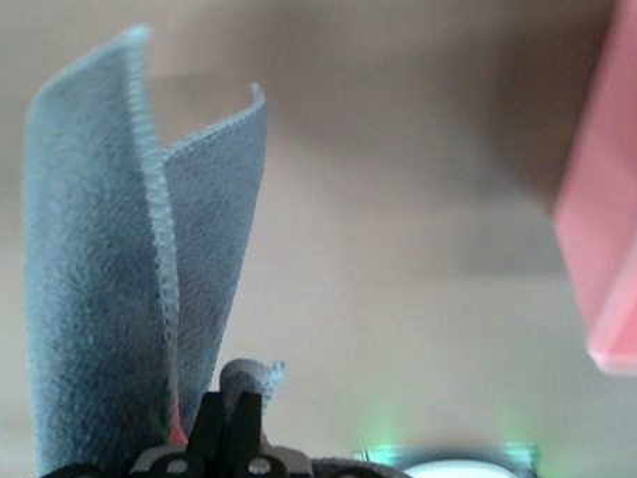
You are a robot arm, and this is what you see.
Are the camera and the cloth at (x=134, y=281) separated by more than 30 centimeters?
No.
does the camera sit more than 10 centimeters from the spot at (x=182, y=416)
Yes.
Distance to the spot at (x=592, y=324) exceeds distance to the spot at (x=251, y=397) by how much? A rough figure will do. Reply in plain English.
Just about 15 centimeters.
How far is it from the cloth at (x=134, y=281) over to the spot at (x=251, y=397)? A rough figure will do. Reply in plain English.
5 centimeters or so.
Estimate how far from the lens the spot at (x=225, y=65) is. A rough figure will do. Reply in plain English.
The depth is 29 centimeters.
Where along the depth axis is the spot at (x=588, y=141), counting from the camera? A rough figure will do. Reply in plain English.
Roughly 31 centimeters from the viewpoint.
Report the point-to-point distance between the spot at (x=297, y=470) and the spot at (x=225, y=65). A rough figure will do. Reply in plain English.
Roughly 23 centimeters.
